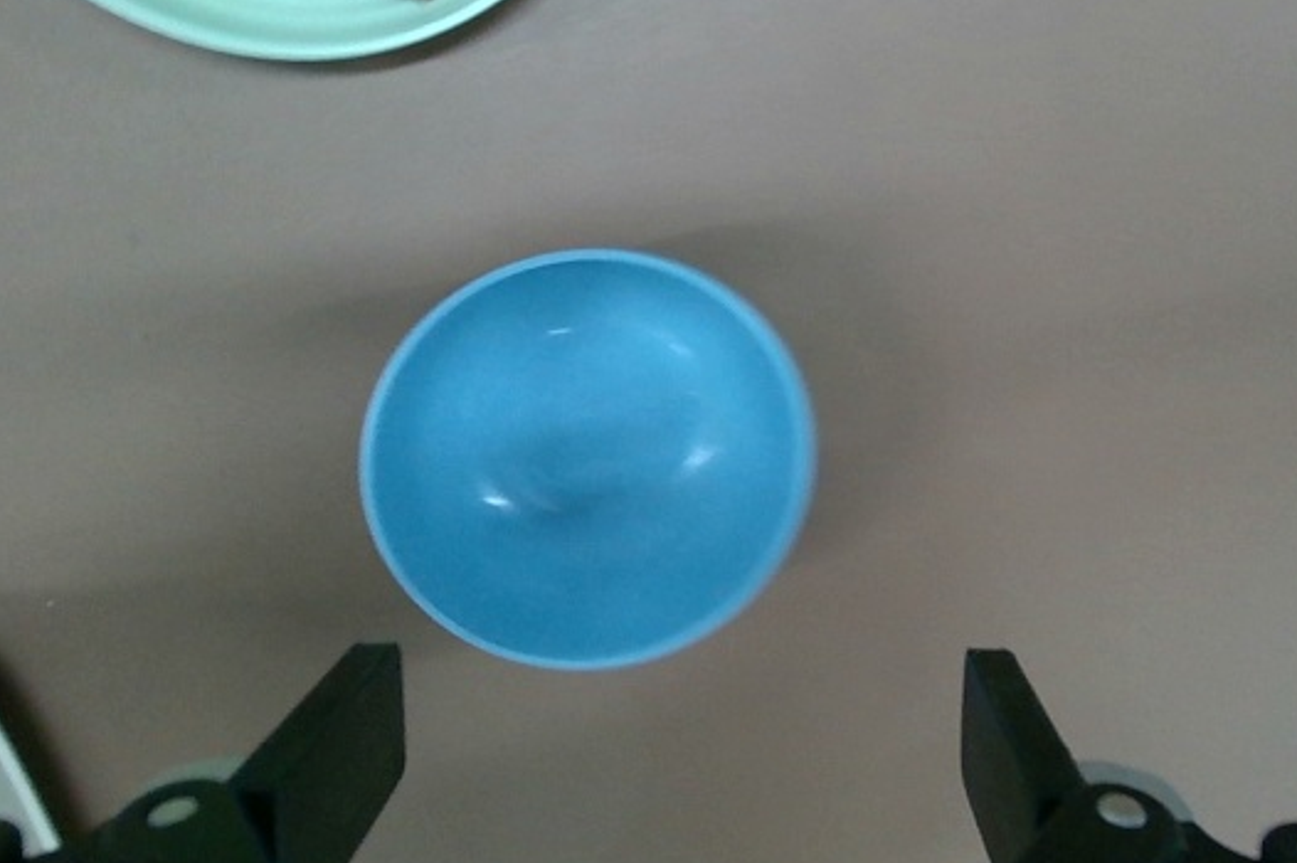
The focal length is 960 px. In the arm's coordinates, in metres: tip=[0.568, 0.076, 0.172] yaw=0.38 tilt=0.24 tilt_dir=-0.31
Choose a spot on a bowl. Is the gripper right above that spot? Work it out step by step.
Bowl: pixel (588, 454)
Going straight down, the gripper lands at: (625, 378)
Error right in the image ≈ -0.015 m
Error up in the image ≈ -0.026 m
Image right, in the arm's axes = (cos(yaw), sin(yaw)) = (cos(0.38), sin(0.38)) = (0.929, 0.371)
Image up, in the arm's axes = (-sin(yaw), cos(yaw)) = (-0.371, 0.929)
Move = error right * image right + error up * image up = -0.015 * (0.929, 0.371) + (-0.026) * (-0.371, 0.929) = (-0.004, -0.030) m
New position = tip + move = (0.568, 0.076) + (-0.004, -0.030) = (0.564, 0.046) m
Distance to move = sqrt((-0.004)^2 + (-0.030)^2) = 0.030 m
Lined up (within 0.02 m)? 0.030 >= 0.02, so no
